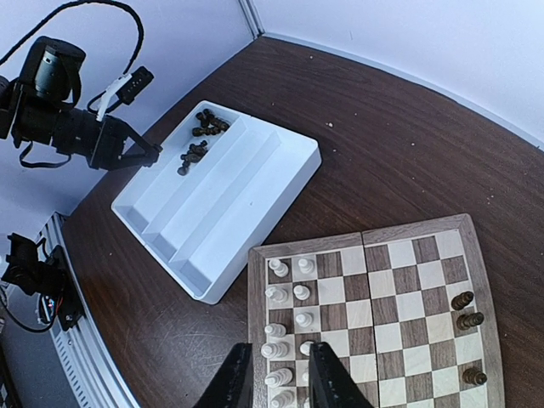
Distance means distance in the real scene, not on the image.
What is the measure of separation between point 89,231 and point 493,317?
68.6 cm

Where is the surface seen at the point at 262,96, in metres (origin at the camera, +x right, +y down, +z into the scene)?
(-0.027, -0.207, 0.544)

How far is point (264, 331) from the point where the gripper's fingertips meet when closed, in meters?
0.23

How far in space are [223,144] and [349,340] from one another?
35.9 cm

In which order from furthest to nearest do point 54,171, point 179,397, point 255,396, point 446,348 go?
point 54,171
point 179,397
point 255,396
point 446,348

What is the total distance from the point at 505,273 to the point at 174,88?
760 millimetres

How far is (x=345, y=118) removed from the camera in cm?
45.8

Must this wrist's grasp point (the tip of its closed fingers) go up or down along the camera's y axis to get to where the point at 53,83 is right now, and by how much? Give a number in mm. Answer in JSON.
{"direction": "up", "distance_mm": 185}

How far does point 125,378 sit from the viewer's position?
13.45 inches

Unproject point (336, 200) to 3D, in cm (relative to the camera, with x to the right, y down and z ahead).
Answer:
(8.3, -0.2, 39.3)

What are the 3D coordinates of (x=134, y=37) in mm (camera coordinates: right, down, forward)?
(-312, -362, 514)

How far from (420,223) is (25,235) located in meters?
0.86

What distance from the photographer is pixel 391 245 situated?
31.6cm

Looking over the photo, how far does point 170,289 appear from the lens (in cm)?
39.7

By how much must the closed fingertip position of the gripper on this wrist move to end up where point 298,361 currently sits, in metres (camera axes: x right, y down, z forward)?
(0.023, 0.121, 0.191)

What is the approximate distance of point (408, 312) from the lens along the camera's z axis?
27.4 cm

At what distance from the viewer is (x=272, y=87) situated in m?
0.55

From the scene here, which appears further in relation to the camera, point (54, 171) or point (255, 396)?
point (54, 171)

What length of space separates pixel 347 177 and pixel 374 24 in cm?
31.3

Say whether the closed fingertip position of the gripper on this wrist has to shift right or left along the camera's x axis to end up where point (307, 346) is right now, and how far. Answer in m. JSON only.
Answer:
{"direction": "right", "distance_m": 0.032}

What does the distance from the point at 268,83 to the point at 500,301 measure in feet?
1.81

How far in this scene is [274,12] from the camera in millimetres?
615

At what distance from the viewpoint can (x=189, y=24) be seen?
58.6cm

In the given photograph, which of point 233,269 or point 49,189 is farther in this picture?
point 49,189

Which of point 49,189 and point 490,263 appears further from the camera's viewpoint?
point 49,189

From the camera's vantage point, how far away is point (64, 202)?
1.956ft

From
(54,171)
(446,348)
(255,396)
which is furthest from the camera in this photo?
(54,171)
